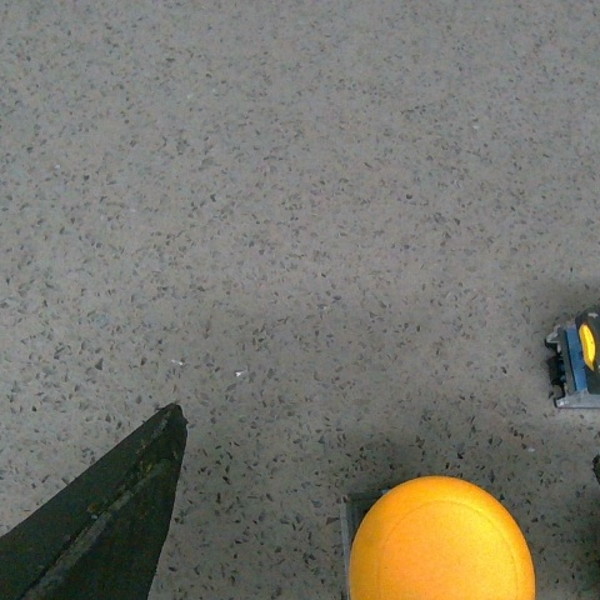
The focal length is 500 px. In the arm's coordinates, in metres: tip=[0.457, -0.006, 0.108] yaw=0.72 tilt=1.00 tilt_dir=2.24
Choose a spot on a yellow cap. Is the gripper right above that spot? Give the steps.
Yellow cap: at (441, 544)
Going straight down, the gripper lands at: (341, 476)
Offset right in the picture ≈ 0.011 m
Offset up in the picture ≈ -0.024 m
Picture right, in the arm's axes = (cos(yaw), sin(yaw)) = (cos(0.72), sin(0.72)) = (0.752, 0.659)
Picture up, in the arm's axes = (-sin(yaw), cos(yaw)) = (-0.659, 0.752)
Move = offset right × picture right + offset up × picture up = 0.011 × (0.752, 0.659) + (-0.024) × (-0.659, 0.752) = (0.024, -0.011) m
Goal = tip + move = (0.457, -0.006) + (0.024, -0.011) = (0.481, -0.017) m
Distance to move = √(0.024² + (-0.011)²) = 0.026 m
Lined up (within 0.02 m)? 0.026 ≥ 0.02, so no
